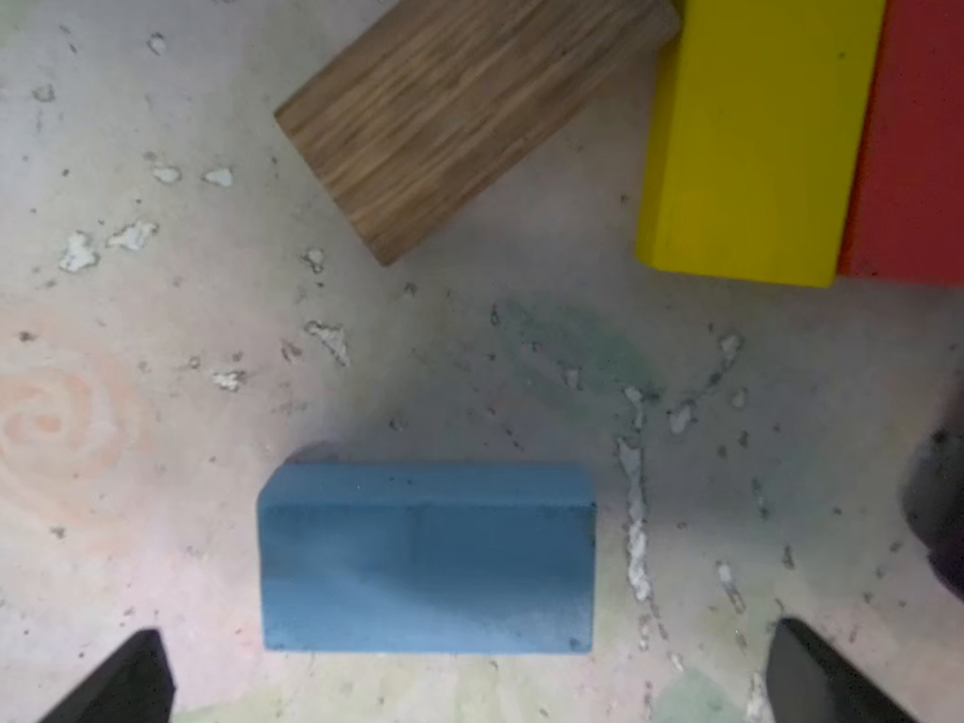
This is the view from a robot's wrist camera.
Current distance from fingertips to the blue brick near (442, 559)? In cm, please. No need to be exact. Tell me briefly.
Around 2 centimetres to the blue brick near (442, 559).
